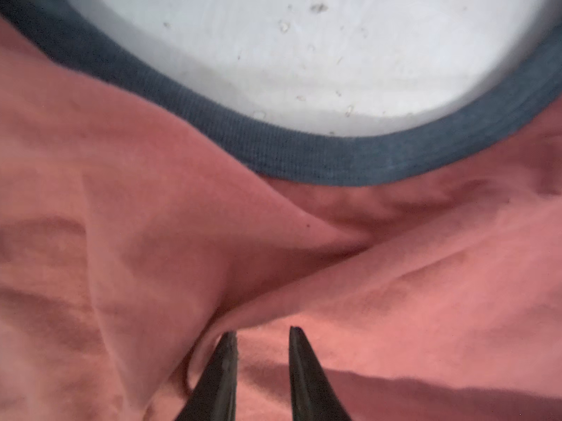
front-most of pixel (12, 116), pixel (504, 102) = pixel (12, 116)
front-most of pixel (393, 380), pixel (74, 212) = pixel (74, 212)
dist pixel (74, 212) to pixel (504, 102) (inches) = 6.5
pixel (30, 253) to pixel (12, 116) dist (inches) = 1.7
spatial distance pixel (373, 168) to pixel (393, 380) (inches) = 4.0
